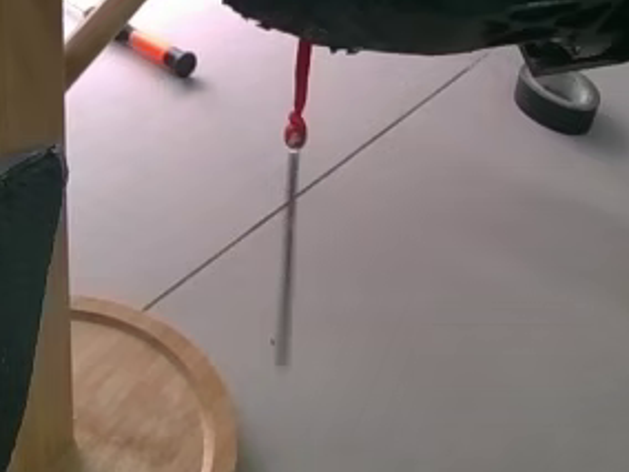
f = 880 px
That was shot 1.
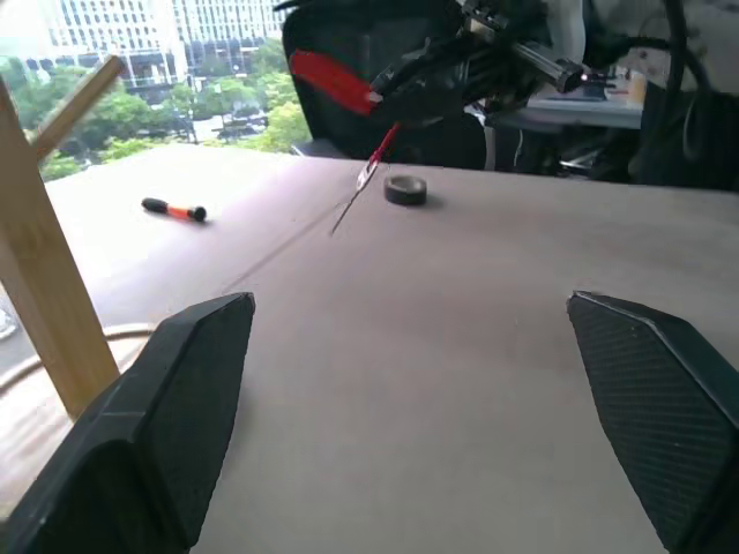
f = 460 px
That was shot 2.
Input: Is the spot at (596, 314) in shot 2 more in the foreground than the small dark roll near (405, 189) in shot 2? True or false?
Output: true
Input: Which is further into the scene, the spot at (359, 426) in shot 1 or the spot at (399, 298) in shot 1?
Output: Farther: the spot at (399, 298) in shot 1
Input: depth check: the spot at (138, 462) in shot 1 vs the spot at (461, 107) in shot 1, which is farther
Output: The spot at (461, 107) in shot 1 is the farther one.
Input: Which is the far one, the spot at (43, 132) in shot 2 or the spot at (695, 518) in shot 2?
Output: the spot at (43, 132) in shot 2
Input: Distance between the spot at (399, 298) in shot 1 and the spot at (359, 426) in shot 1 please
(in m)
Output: Around 0.063 m, point to point.
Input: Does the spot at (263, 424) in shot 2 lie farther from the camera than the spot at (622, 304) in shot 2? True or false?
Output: true
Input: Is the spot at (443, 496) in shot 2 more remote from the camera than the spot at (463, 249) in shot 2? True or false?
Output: false
